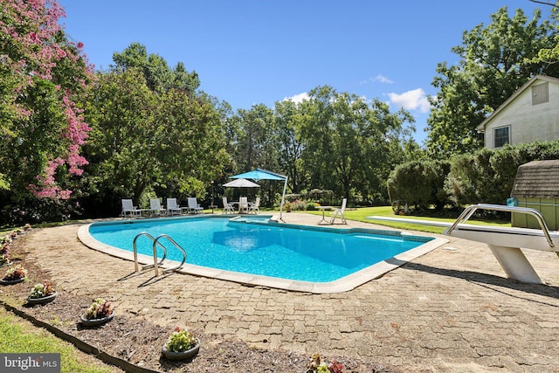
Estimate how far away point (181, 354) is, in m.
2.69
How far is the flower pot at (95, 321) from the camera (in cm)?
340.0
